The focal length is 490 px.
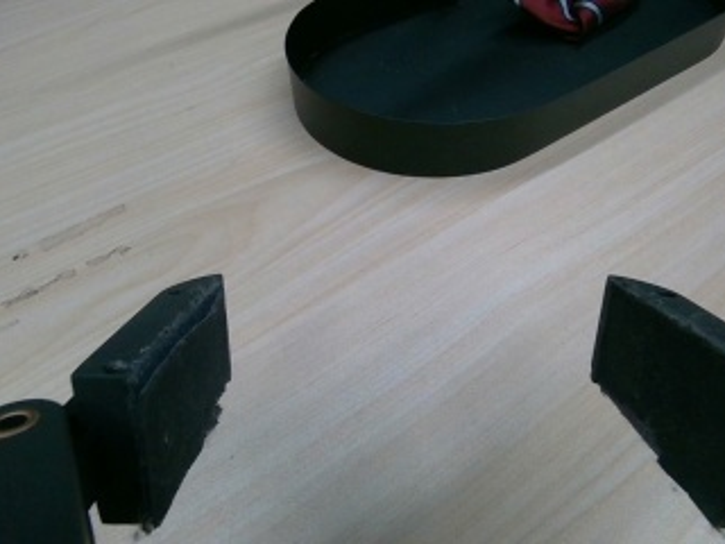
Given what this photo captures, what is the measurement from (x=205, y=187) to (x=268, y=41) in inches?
5.40

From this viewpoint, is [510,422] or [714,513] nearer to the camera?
[714,513]

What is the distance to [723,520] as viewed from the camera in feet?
0.224

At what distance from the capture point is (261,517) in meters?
0.154

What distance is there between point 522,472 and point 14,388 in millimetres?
185

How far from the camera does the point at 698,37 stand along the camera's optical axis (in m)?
0.267

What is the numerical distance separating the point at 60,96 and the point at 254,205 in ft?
0.542

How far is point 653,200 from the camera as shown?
0.738 ft

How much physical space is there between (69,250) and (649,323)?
23.2cm

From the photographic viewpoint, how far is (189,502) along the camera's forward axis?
6.23 inches

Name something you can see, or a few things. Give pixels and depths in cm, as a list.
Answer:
- tray (422,125): 22.0 cm

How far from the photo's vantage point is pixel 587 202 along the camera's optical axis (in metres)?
0.226

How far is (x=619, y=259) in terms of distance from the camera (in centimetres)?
20.6

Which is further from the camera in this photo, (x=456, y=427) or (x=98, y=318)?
(x=98, y=318)

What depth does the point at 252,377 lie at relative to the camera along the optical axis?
183 millimetres

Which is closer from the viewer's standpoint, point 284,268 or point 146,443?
point 146,443

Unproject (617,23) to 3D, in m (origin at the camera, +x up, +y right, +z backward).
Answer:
(0.161, 0.165, -0.314)

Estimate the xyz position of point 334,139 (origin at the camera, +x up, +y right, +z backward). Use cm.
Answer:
(6.6, -1.4, -24.7)
